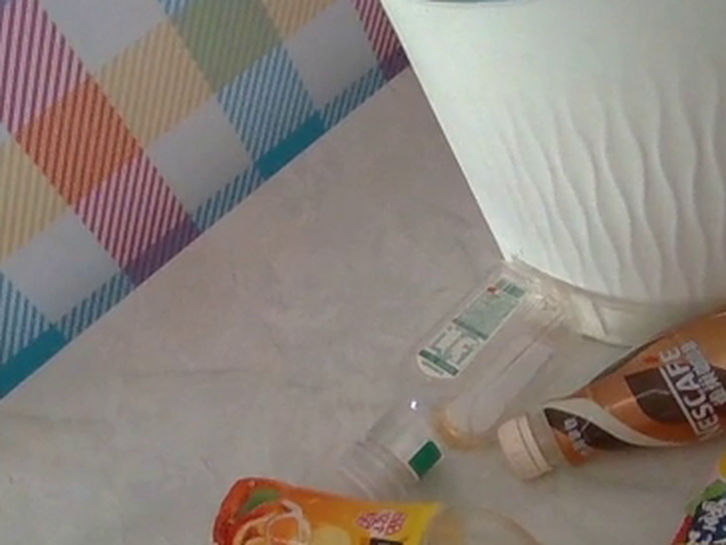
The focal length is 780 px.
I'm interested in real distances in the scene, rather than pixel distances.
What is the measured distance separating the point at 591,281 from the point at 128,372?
1.244 feet

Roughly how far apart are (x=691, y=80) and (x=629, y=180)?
0.179 feet

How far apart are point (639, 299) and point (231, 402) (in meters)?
0.29

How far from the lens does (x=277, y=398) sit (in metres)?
0.55

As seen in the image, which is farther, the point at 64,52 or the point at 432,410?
the point at 64,52

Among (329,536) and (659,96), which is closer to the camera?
(659,96)

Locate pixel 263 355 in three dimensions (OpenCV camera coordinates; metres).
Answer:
(-0.076, 0.063, 0.586)

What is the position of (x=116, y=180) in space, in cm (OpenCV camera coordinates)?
(-23.4, -8.8, 72.3)

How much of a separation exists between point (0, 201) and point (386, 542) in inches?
18.98

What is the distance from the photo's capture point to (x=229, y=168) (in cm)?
79.2

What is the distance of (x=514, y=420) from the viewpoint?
1.429 ft

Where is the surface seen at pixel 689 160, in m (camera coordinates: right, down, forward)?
(0.137, -0.047, 0.348)

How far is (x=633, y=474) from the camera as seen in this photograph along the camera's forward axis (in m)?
0.42

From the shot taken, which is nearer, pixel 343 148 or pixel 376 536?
pixel 376 536

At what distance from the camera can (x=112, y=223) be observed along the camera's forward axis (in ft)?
2.43

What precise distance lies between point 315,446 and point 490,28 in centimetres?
29.8

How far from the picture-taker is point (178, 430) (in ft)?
1.85

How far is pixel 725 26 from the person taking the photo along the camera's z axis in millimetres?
299

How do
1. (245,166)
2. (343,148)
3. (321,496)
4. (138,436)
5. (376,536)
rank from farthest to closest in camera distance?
(245,166)
(343,148)
(138,436)
(321,496)
(376,536)

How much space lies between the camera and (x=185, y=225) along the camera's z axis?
78.9cm

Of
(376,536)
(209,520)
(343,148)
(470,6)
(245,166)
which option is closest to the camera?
(470,6)

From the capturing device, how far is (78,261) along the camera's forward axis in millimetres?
733

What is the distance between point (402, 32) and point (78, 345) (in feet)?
1.49
